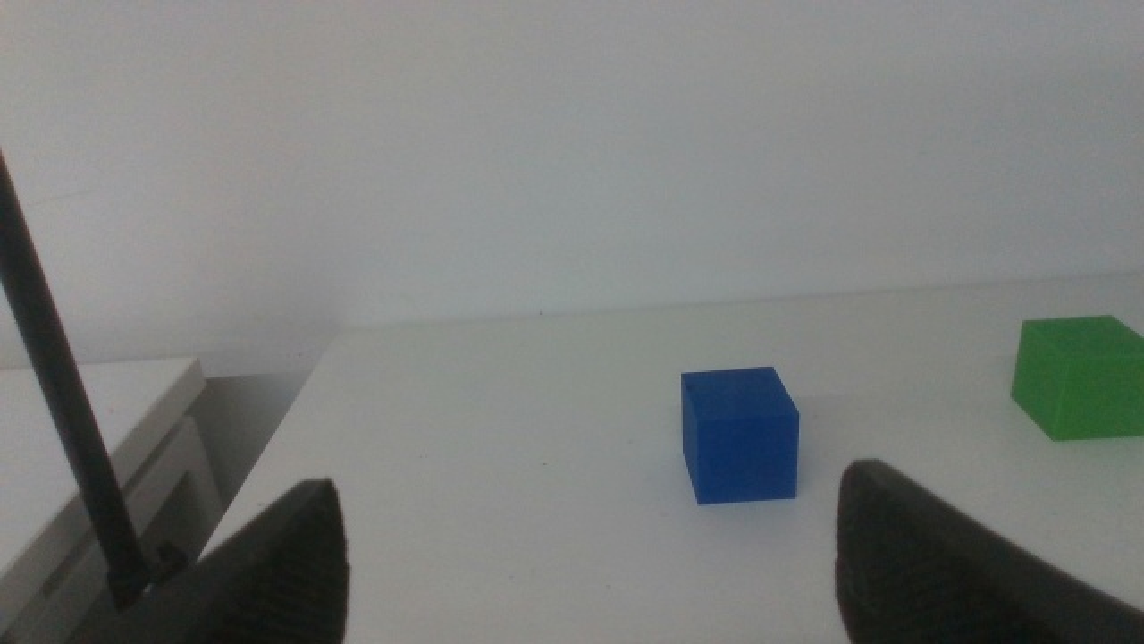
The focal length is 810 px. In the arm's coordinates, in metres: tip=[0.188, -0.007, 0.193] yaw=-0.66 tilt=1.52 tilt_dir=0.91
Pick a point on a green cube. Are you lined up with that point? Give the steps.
Green cube: at (1078, 376)
Going straight down, the gripper lands: below the picture
Gap right in the picture ≈ 0.261 m
Gap up in the picture ≈ 0.288 m
Picture right, in the arm's axes = (cos(yaw), sin(yaw)) = (cos(-0.66), sin(-0.66)) = (0.790, -0.613)
Picture up, in the arm's axes = (-sin(yaw), cos(yaw)) = (0.613, 0.790)
Move = gap right · picture right + gap up · picture up = 0.261 · (0.790, -0.613) + 0.288 · (0.613, 0.790) = (0.383, 0.068) m
Target = tip + move = (0.188, -0.007) + (0.383, 0.068) = (0.571, 0.061) m
Distance to move = √(0.383² + 0.068²) = 0.389 m
Lined up (within 0.02 m)? 0.389 ≥ 0.02, so no
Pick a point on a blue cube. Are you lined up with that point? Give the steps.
Blue cube: at (740, 412)
Going straight down, the gripper lands: below the picture
Gap right in the picture ≈ 0.075 m
Gap up in the picture ≈ 0.257 m
Picture right, in the arm's axes = (cos(yaw), sin(yaw)) = (cos(-0.66), sin(-0.66)) = (0.790, -0.613)
Picture up, in the arm's axes = (-sin(yaw), cos(yaw)) = (0.613, 0.790)
Move = gap right · picture right + gap up · picture up = 0.075 · (0.790, -0.613) + 0.257 · (0.613, 0.790) = (0.217, 0.157) m
Target = tip + move = (0.188, -0.007) + (0.217, 0.157) = (0.405, 0.150) m
Distance to move = √(0.217² + 0.157²) = 0.268 m
Lined up (within 0.02 m)? 0.268 ≥ 0.02, so no
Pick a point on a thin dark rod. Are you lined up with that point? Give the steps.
Thin dark rod: at (25, 285)
Going straight down, the gripper lands: below the picture
Gap right in the picture ≈ -0.277 m
Gap up in the picture ≈ 0.284 m
Picture right, in the arm's axes = (cos(yaw), sin(yaw)) = (cos(-0.66), sin(-0.66)) = (0.790, -0.613)
Picture up, in the arm's axes = (-sin(yaw), cos(yaw)) = (0.613, 0.790)
Move = gap right · picture right + gap up · picture up = -0.277 · (0.790, -0.613) + 0.284 · (0.613, 0.790) = (-0.045, 0.394) m
Target = tip + move = (0.188, -0.007) + (-0.045, 0.394) = (0.143, 0.387) m
Distance to move = √((-0.045)² + 0.394²) = 0.397 m
Lined up (within 0.02 m)? 0.397 ≥ 0.02, so no
